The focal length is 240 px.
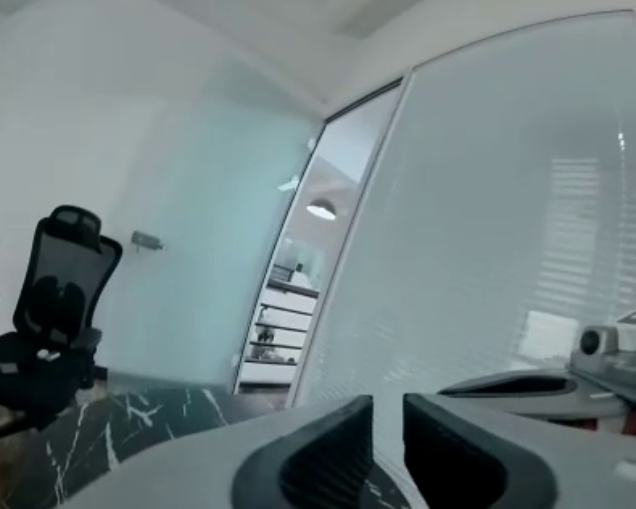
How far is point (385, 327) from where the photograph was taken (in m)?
0.75

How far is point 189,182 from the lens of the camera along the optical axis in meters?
1.63

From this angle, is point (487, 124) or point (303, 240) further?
point (303, 240)

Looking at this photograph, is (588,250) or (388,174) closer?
(588,250)

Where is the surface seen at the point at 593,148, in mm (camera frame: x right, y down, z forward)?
(665, -302, 344)

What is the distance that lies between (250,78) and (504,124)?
1.84m

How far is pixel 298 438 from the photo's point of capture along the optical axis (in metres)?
0.07

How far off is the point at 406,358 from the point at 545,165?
69.3 centimetres

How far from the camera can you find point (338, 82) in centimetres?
211.7

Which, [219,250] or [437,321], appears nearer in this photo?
[437,321]

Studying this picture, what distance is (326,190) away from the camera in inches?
93.45

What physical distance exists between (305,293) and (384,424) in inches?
72.23

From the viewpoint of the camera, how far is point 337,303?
3.299 ft

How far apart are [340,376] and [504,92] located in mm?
1225

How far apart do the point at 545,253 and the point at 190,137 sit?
199.6cm

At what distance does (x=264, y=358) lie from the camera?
231.6 cm

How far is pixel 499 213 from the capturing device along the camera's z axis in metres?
0.54

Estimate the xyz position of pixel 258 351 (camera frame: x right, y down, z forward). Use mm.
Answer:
(-600, 918, 2280)

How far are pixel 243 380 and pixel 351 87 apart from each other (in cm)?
271.2

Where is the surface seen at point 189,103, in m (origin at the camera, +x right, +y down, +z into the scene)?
(-0.930, -1.027, 1.548)

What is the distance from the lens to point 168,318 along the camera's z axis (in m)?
1.61

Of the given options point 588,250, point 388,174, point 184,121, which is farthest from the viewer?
point 184,121

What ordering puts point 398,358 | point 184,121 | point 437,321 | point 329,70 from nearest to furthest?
1. point 437,321
2. point 398,358
3. point 184,121
4. point 329,70
